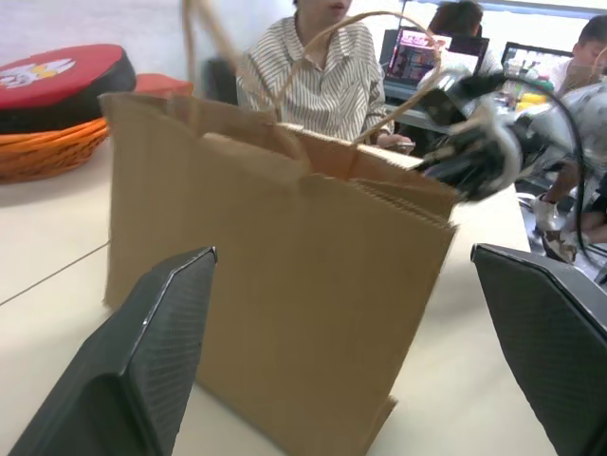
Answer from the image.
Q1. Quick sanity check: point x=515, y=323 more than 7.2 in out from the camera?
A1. no

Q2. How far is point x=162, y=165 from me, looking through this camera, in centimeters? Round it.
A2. 20 cm

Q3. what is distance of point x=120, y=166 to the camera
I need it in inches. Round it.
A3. 9 in

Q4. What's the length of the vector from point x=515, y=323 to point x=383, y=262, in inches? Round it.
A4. 3 in

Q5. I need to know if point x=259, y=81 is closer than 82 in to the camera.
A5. yes

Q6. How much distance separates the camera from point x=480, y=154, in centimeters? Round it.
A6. 31 cm

